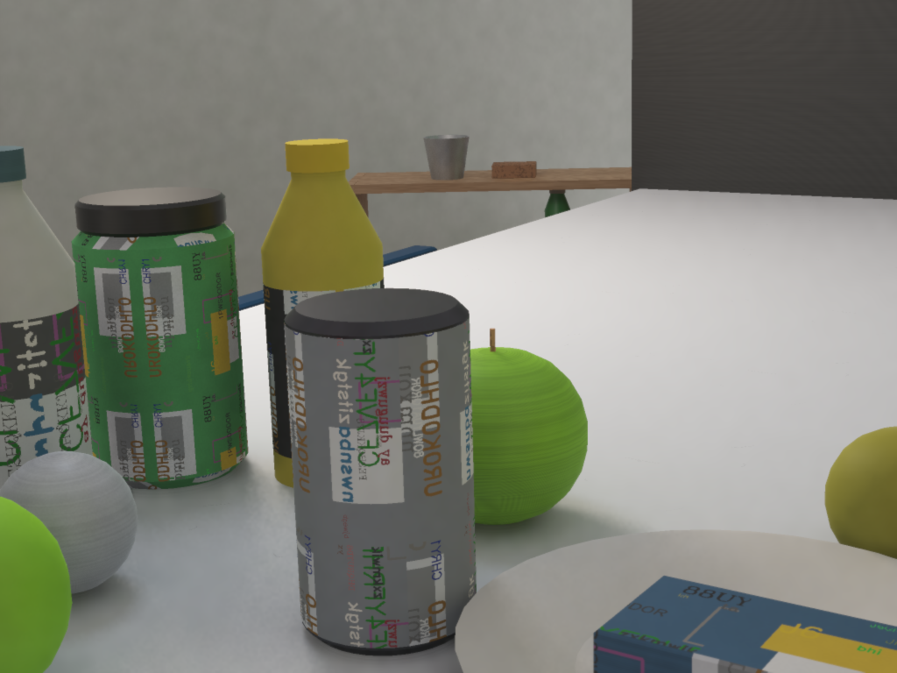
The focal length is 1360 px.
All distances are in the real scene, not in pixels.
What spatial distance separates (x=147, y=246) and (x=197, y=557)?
150 mm

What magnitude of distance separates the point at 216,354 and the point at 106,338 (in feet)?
0.172

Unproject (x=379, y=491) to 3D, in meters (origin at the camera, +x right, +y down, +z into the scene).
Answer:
(-0.024, 0.053, 0.465)

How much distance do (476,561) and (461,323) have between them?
13.6 cm

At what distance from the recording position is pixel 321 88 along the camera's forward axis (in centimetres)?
458.8

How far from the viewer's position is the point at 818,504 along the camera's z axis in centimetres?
61.8

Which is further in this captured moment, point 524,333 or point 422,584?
point 524,333

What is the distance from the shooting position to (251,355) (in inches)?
36.36

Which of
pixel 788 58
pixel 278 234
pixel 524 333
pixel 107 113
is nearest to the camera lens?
pixel 278 234

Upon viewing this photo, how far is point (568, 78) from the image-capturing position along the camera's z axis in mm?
5369

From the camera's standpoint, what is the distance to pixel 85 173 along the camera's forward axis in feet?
13.339

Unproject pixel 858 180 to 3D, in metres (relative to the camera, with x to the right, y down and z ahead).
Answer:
(0.479, -0.181, 1.582)

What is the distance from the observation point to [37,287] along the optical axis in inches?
22.42

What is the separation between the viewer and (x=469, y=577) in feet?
1.619

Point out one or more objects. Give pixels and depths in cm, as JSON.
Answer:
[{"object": "can", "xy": [382, 467], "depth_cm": 46.3}]

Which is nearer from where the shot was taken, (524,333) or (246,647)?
(246,647)

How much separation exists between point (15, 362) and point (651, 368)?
0.425m

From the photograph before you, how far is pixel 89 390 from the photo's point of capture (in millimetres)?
663
